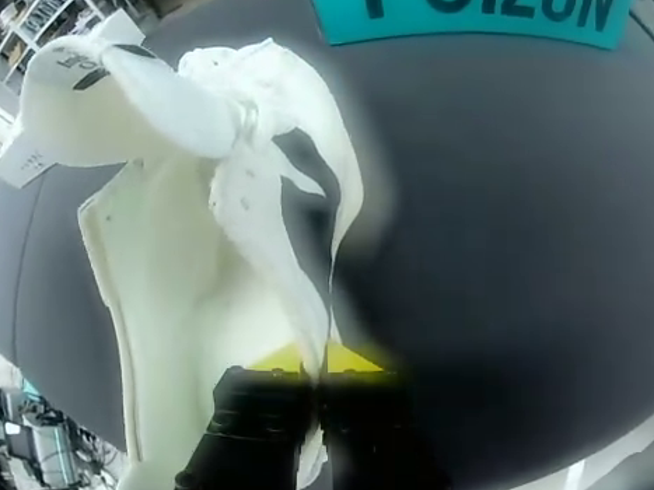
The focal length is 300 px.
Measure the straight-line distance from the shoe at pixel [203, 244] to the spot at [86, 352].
21.3 cm

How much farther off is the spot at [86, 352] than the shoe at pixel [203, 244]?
4.8 cm

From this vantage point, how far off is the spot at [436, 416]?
14.5 cm

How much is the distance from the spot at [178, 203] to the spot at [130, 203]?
3.5 cm

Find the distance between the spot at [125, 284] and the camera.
16.2 cm

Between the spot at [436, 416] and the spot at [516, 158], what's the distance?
18.2 cm

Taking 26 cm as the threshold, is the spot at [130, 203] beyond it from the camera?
No

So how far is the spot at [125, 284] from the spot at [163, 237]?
4.4 cm

